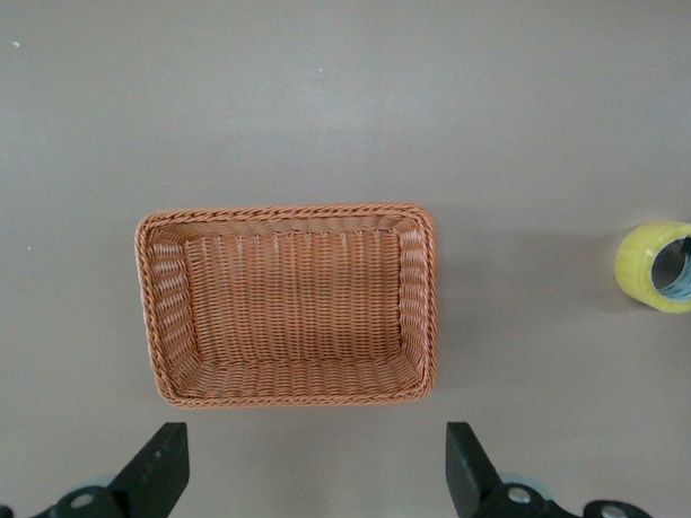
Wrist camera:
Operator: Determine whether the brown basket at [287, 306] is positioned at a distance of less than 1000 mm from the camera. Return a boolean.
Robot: true
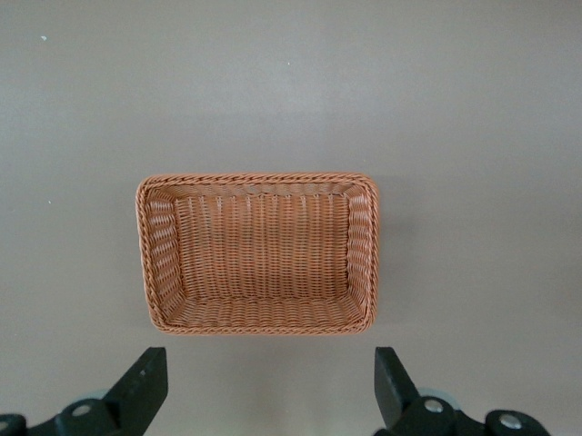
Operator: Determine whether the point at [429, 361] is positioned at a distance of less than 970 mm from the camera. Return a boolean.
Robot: true
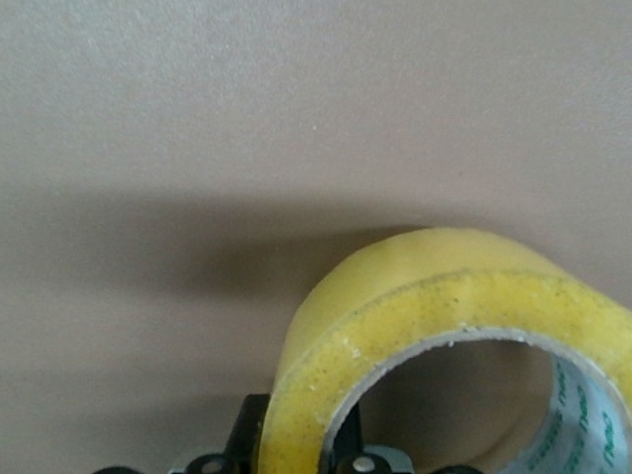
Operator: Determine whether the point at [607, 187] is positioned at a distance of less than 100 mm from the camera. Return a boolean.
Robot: false
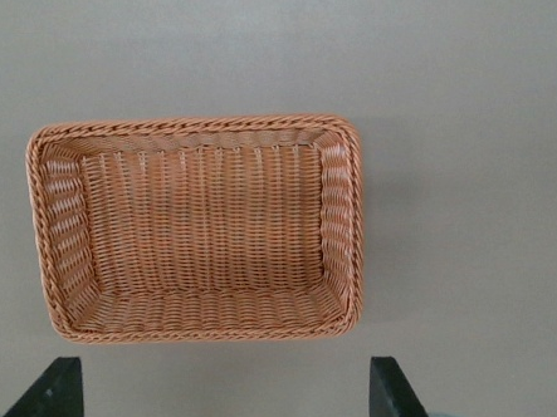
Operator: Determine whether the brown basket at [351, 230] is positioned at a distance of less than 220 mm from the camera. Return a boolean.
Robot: false
